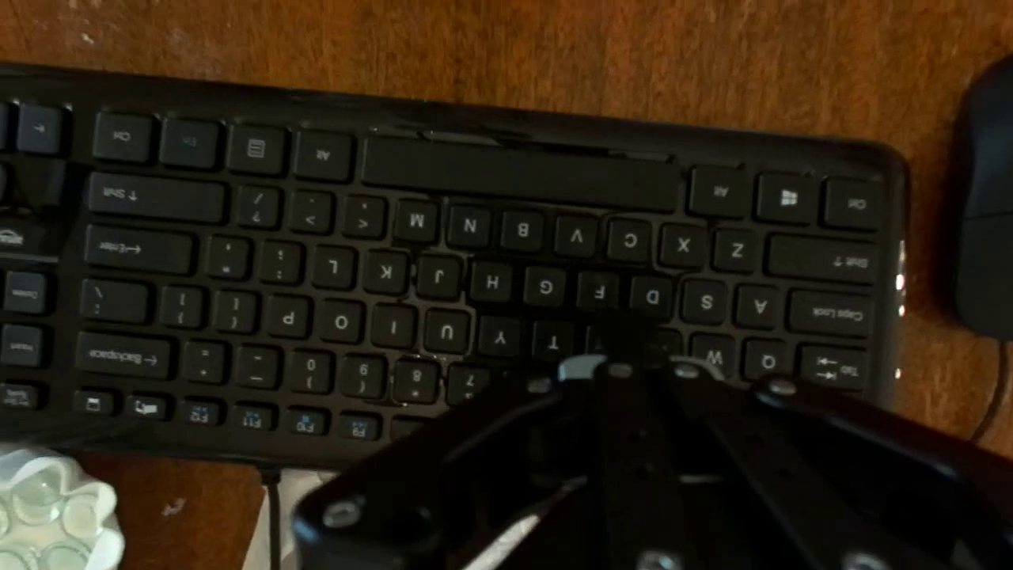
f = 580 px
Which direction, right or left, gets the keyboard seen at 297,258 over to the black mouse?
=> right
In the photo, is the space bar right or left of the black mouse?
=> left
in the photo, does the space bar have to go down or up to get to the keyboard seen at 297,258?
=> down
Down or up: in the picture, where is the keyboard seen at 297,258 compared with the black mouse?
=> down
